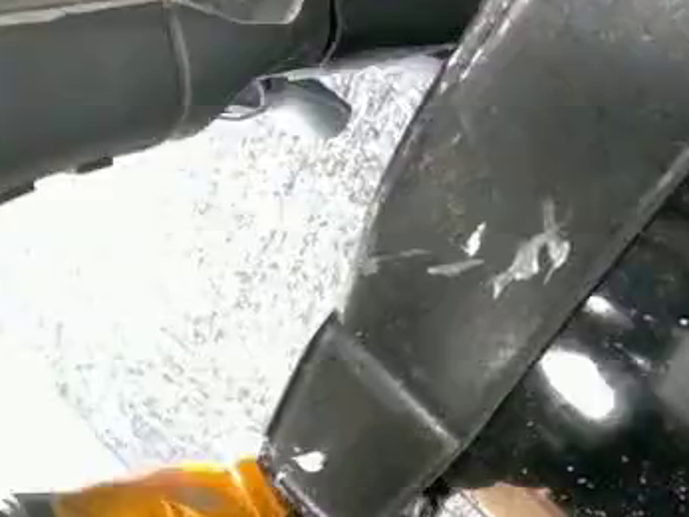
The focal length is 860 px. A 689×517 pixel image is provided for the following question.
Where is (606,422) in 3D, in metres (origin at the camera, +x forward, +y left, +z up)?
(0.067, -0.021, -0.013)

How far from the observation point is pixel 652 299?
0.200ft

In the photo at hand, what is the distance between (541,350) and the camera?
0.214 ft

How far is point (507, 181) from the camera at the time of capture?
0.206 feet

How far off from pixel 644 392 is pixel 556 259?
1.3cm

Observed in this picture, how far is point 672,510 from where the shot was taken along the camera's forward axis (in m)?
0.066

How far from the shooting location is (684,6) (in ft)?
0.180

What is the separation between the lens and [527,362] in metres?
0.066

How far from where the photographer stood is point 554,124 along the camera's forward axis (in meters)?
0.060

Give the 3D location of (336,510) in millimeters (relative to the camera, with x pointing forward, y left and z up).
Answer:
(74, 1, -22)

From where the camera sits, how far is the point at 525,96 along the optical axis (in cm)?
6.1

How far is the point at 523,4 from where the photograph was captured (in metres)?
0.060

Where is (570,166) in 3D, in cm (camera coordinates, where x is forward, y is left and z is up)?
(6.0, -1.6, 0.7)
